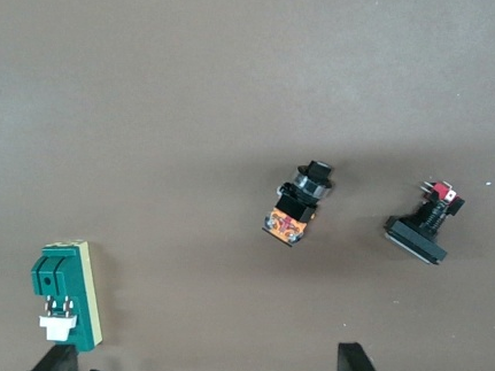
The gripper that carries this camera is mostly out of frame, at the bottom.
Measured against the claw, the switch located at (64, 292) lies left.
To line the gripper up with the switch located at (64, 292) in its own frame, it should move 6.5in left and 2.8in down.
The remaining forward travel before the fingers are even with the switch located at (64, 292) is 11.3in.
